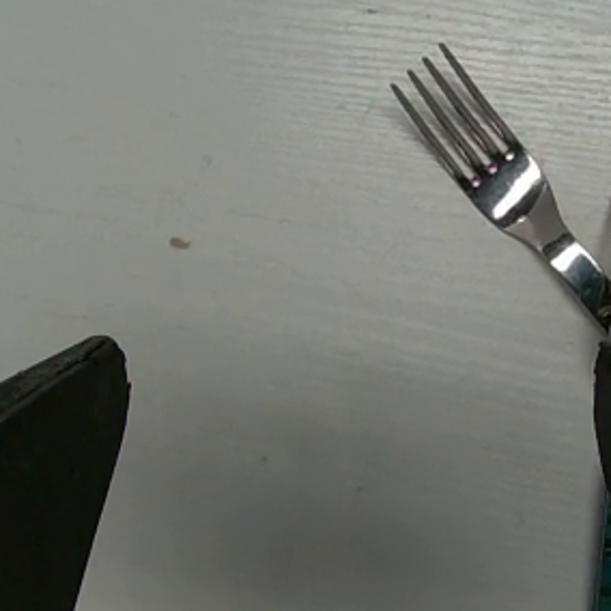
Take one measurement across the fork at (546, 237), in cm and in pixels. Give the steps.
Actual span: about 9.4 cm
Endpoints: (434, 93), (610, 319)
Span in pixels = sqrt((610 - 434)^2 + (319 - 93)^2) = 286 px
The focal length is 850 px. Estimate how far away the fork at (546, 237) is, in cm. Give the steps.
Depth = focal length * actual span / span in pixels = 850 * 9.4 / 286 = 27.9 cm
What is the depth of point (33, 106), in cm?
29.0
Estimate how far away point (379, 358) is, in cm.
28.6
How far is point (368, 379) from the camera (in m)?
0.29
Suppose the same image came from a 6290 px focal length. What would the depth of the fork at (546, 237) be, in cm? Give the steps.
Depth = focal length * actual span / span in pixels = 6290 * 9.4 / 286 = 206.7 cm
